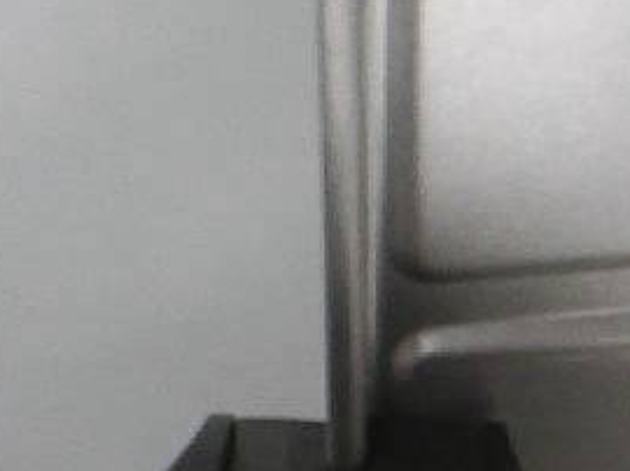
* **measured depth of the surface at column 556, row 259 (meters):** 0.116
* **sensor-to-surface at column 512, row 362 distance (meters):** 0.118
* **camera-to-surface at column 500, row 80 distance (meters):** 0.110
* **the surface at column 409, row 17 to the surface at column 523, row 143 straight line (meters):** 0.017
